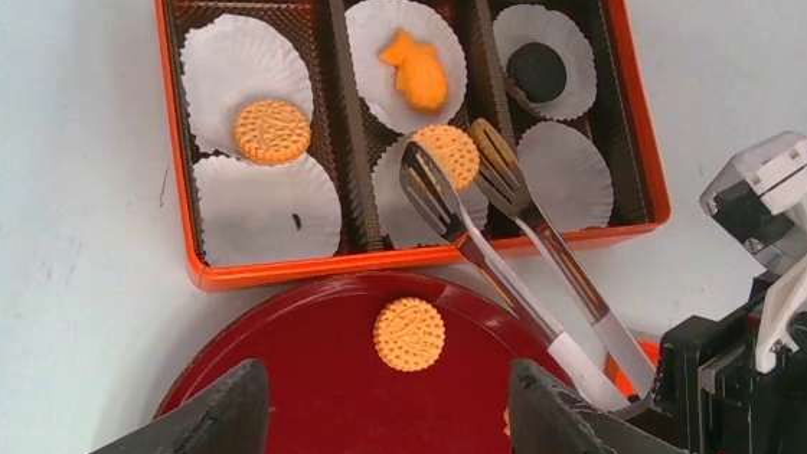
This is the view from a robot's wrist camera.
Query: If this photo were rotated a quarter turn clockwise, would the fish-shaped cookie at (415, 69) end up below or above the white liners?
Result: below
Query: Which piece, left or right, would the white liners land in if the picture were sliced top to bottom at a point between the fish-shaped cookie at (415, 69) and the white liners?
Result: left
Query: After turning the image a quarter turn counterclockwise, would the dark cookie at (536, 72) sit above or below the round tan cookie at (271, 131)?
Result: above
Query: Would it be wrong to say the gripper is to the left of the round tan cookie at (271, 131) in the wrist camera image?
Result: yes
